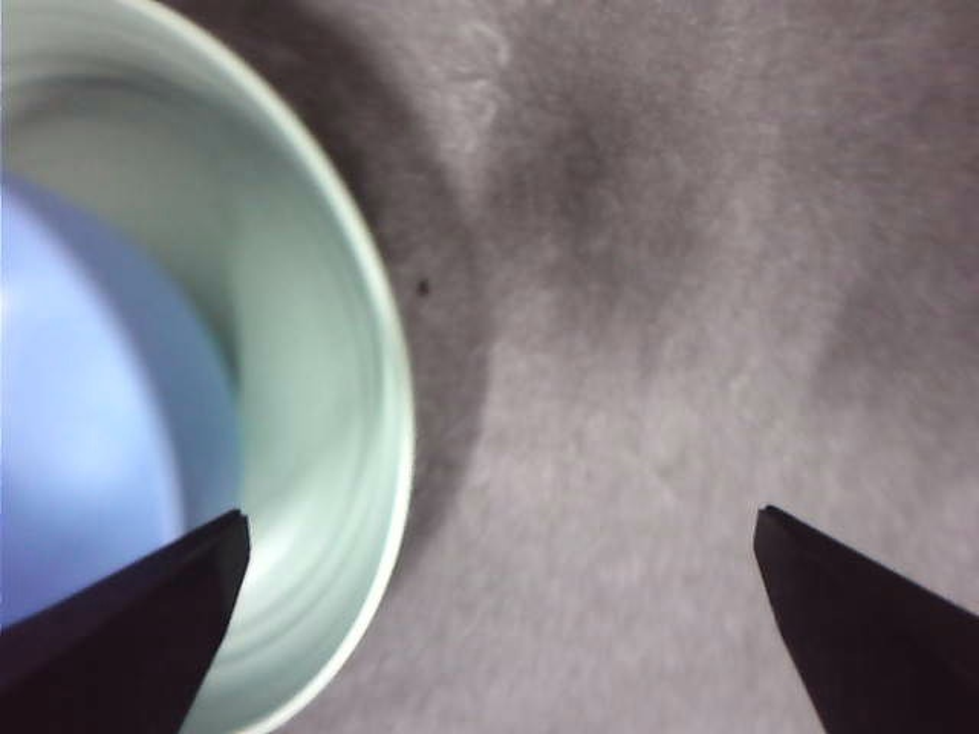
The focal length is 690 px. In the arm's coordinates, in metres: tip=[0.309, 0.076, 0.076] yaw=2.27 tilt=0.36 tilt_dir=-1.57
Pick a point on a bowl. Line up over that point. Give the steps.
Bowl: pixel (77, 398)
Going straight down, the gripper lands at: (558, 458)
Offset right in the picture ≈ -0.129 m
Offset up in the picture ≈ 0.009 m
Picture right, in the arm's axes = (cos(yaw), sin(yaw)) = (cos(2.27), sin(2.27)) = (-0.644, 0.765)
Picture up, in the arm's axes = (-sin(yaw), cos(yaw)) = (-0.765, -0.644)
Move = offset right × picture right + offset up × picture up = -0.129 × (-0.644, 0.765) + 0.009 × (-0.765, -0.644) = (0.076, -0.104) m
Target = tip + move = (0.309, 0.076) + (0.076, -0.104) = (0.385, -0.028) m
Distance to move = √(0.076² + (-0.104)²) = 0.129 m
Already lined up (within 0.02 m)? 0.129 ≥ 0.02, so no
